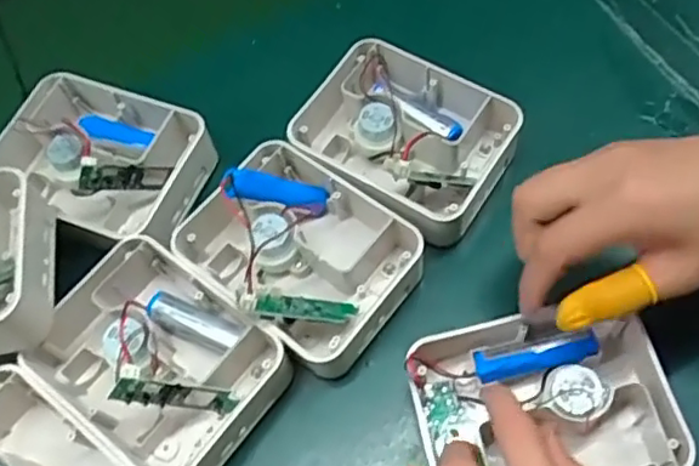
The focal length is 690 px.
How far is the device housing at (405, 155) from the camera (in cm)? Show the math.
Edges: (331, 71), (494, 188)
Real span ≈ 13.3 cm
Span in the image = √((494 - 331)² + (188 - 71)²) = 201 px
Distance from the camera = focal length × real span / span in the image = 690 × 13.3 / 201 = 45.7 cm
